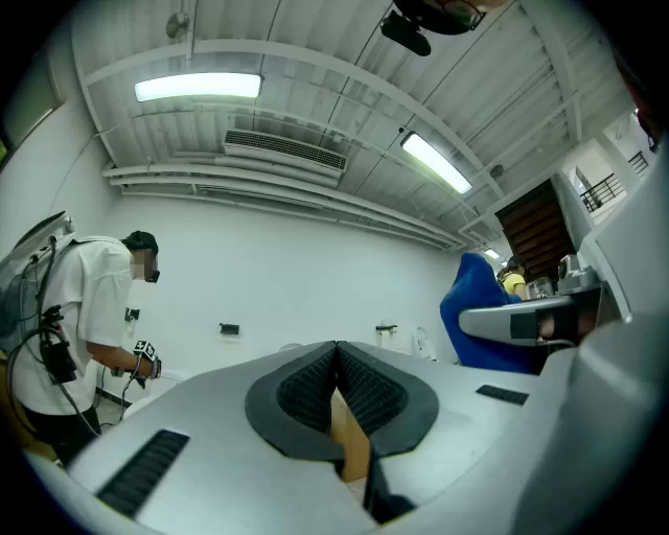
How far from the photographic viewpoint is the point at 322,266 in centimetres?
205.3

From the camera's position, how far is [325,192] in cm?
183.8

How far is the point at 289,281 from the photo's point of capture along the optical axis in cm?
181.8

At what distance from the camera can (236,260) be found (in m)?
1.669

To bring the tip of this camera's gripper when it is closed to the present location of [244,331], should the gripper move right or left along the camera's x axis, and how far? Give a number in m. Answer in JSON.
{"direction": "left", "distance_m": 0.939}

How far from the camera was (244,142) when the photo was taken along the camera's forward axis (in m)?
1.247

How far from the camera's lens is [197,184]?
1.526 metres

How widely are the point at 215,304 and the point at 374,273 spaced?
210.8cm

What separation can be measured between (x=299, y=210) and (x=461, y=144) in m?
2.243

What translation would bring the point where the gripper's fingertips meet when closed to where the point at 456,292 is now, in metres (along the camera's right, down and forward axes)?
(0.115, -0.027, 0.024)

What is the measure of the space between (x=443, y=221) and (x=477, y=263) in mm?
3695

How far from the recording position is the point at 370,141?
4.683 feet

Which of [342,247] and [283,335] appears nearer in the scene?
[283,335]

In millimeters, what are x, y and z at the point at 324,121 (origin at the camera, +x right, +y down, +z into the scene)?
(-98, -1545, 1334)

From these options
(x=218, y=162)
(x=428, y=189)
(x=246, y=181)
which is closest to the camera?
(x=218, y=162)

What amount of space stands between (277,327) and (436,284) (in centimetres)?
297.9

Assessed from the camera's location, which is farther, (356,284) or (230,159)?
(356,284)

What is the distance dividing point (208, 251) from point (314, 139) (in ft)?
5.932

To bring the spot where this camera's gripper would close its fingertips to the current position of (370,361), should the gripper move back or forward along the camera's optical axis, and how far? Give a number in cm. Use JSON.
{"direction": "back", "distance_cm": 3.6}

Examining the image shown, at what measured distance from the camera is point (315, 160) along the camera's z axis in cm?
153.9

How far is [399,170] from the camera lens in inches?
75.83

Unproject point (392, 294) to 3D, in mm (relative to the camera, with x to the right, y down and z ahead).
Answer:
(908, 442, 2322)

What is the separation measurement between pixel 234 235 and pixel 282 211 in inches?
27.90

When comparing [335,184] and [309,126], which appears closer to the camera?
[309,126]

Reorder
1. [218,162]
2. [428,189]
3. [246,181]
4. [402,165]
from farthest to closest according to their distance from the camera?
1. [428,189]
2. [402,165]
3. [246,181]
4. [218,162]

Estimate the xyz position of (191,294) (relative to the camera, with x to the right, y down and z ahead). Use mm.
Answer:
(-1532, 309, 1346)

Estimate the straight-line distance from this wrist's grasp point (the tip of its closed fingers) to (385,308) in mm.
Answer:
2267
